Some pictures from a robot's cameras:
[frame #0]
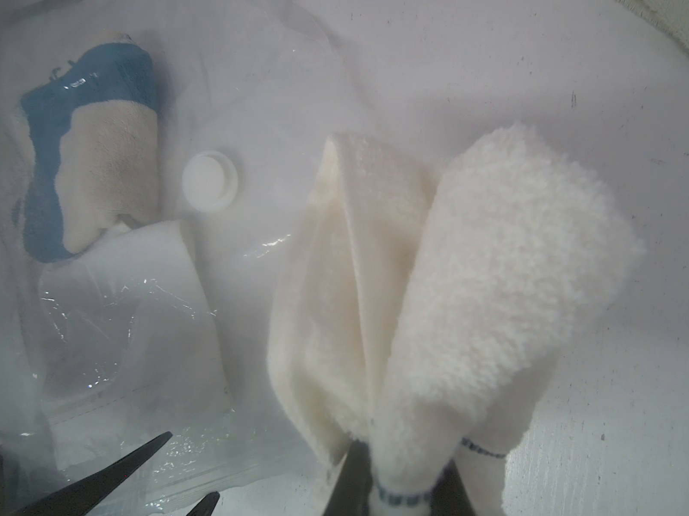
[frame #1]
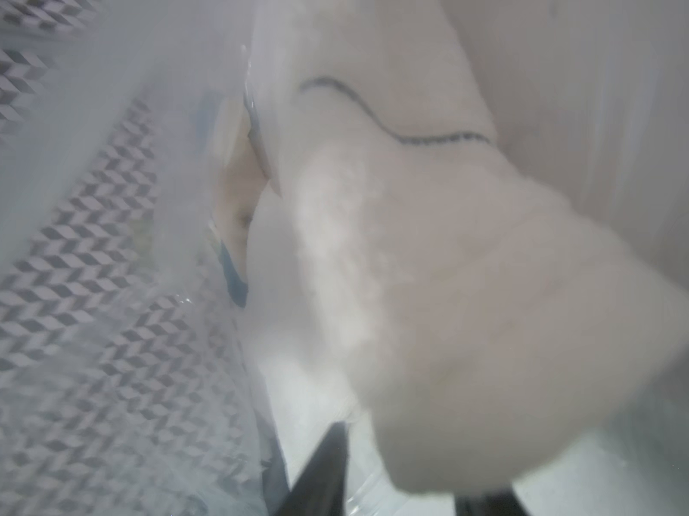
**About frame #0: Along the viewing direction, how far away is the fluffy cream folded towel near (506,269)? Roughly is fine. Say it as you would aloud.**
five centimetres

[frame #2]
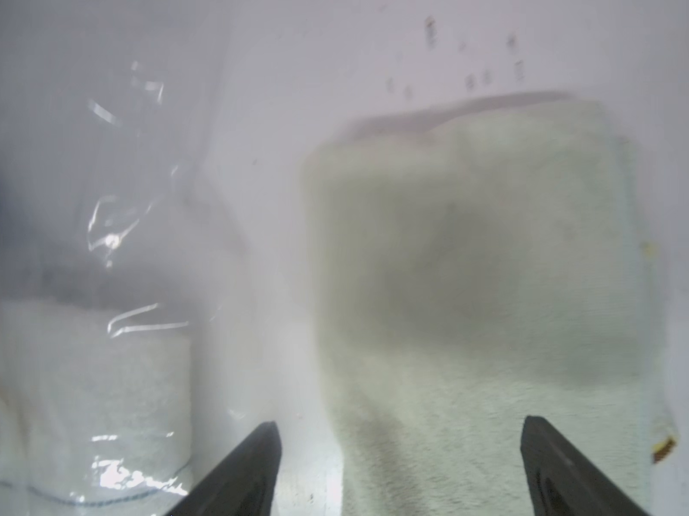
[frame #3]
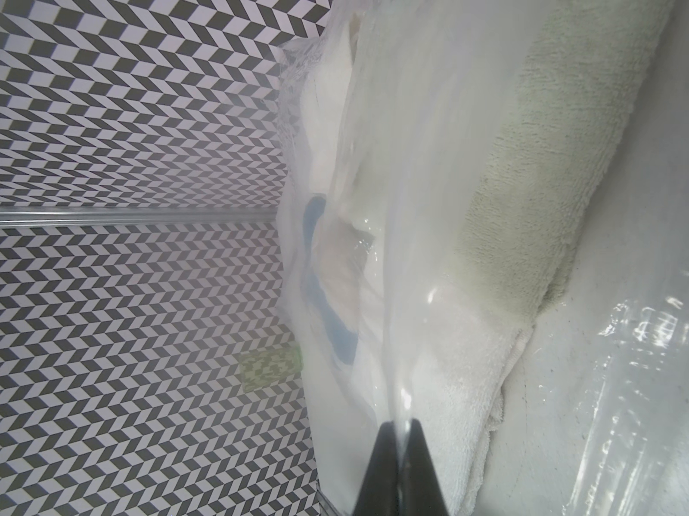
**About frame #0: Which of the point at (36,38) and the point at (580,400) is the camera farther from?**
the point at (36,38)

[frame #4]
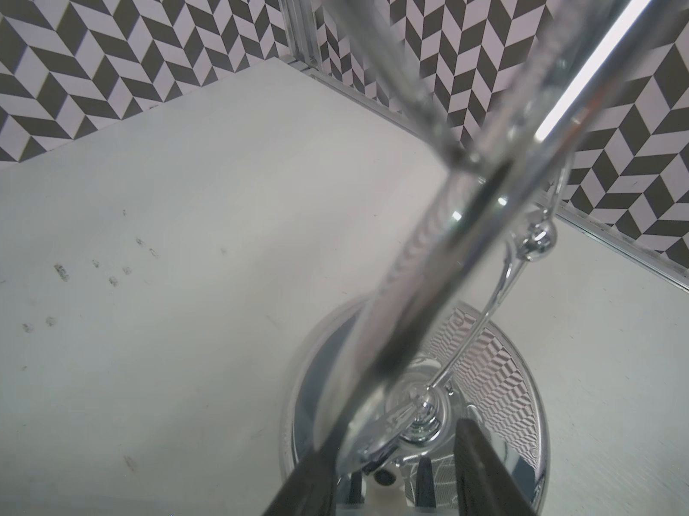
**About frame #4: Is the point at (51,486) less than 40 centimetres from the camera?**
yes

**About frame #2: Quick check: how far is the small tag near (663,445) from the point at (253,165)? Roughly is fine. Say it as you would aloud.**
twenty-eight centimetres

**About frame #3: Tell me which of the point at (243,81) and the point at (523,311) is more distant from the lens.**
the point at (243,81)

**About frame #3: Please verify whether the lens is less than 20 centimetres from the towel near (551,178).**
yes

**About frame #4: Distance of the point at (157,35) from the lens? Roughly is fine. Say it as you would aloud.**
thirty-five centimetres

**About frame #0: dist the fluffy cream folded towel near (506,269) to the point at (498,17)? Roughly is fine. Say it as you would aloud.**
twenty-four centimetres

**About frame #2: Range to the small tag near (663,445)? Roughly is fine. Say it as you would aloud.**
fourteen centimetres

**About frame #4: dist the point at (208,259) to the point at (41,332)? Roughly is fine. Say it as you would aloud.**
eleven centimetres

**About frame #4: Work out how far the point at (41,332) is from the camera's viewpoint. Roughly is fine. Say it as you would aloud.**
twenty-one centimetres

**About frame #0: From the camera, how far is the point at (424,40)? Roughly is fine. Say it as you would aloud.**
twenty-two centimetres

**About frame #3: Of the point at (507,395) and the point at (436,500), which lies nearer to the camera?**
the point at (436,500)

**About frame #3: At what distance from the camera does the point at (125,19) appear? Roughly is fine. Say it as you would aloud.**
thirty-seven centimetres

